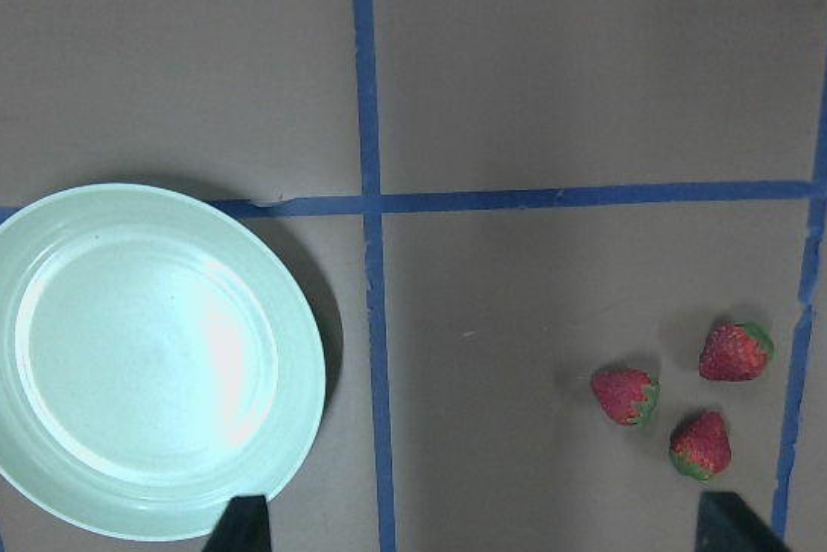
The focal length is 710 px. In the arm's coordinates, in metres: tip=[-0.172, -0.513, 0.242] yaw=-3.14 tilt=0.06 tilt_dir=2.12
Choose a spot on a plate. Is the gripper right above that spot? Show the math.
Plate: pixel (136, 352)
Where the gripper would land: (448, 301)
Offset right in the picture ≈ -0.173 m
Offset up in the picture ≈ -0.024 m
Picture right, in the arm's axes = (cos(yaw), sin(yaw)) = (cos(-3.14), sin(-3.14)) = (-1.000, -0.002)
Picture up, in the arm's axes = (-sin(yaw), cos(yaw)) = (0.002, -1.000)
Move = offset right × picture right + offset up × picture up = -0.173 × (-1.000, -0.002) + (-0.024) × (0.002, -1.000) = (0.173, 0.024) m
New position = tip + move = (-0.172, -0.513) + (0.173, 0.024) = (0.001, -0.489) m
Length of the move = √(0.173² + 0.024²) = 0.175 m
Lined up (within 0.02 m)? 0.175 ≥ 0.02, so no
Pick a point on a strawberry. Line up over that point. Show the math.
Strawberry: pixel (738, 352)
Where the gripper would land: (448, 301)
Offset right in the picture ≈ 0.152 m
Offset up in the picture ≈ -0.025 m
Picture right, in the arm's axes = (cos(yaw), sin(yaw)) = (cos(-3.14), sin(-3.14)) = (-1.000, -0.002)
Picture up, in the arm's axes = (-sin(yaw), cos(yaw)) = (0.002, -1.000)
Move = offset right × picture right + offset up × picture up = 0.152 × (-1.000, -0.002) + (-0.025) × (0.002, -1.000) = (-0.152, 0.025) m
New position = tip + move = (-0.172, -0.513) + (-0.152, 0.025) = (-0.324, -0.488) m
Length of the move = √((-0.152)² + 0.025²) = 0.154 m
Lined up before the move (within 0.02 m)? 0.154 ≥ 0.02, so no
